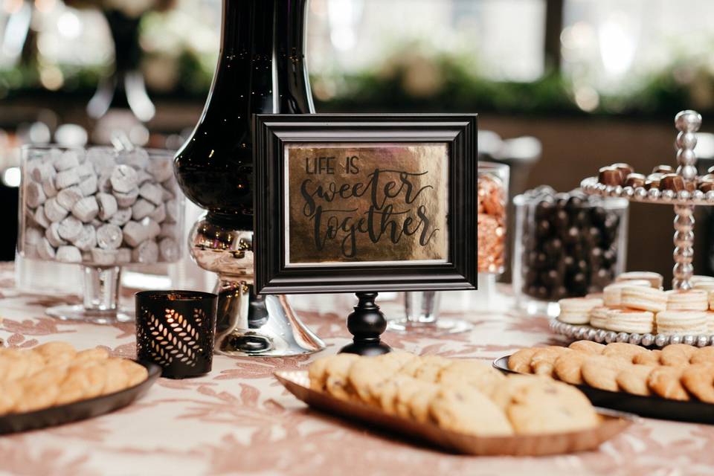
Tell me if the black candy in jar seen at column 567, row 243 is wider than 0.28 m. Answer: No.
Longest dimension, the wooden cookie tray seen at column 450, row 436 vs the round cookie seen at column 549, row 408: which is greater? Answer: Between the wooden cookie tray seen at column 450, row 436 and the round cookie seen at column 549, row 408, the one that would be longer end to end is the wooden cookie tray.
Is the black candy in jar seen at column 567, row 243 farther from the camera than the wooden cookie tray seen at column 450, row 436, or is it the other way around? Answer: As for the black candy in jar seen at column 567, row 243 and the wooden cookie tray seen at column 450, row 436, the farther away is the black candy in jar.
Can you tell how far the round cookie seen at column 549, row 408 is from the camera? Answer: Relative to the camera, the round cookie seen at column 549, row 408 sits at a depth of 1.33 m.
